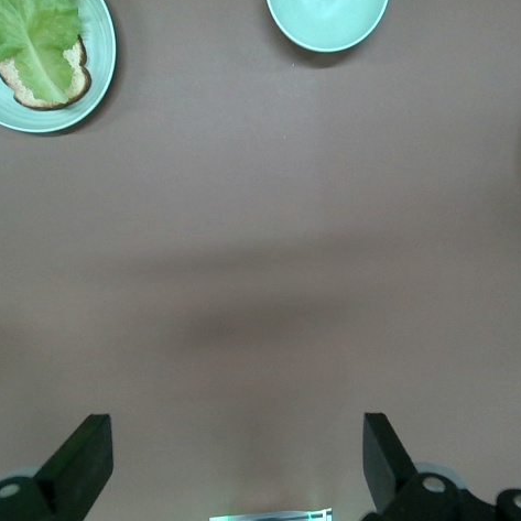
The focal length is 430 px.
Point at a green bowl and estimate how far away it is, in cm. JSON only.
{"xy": [326, 22], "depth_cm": 49.2}
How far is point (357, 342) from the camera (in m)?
0.606
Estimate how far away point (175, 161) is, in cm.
53.8
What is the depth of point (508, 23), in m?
0.513
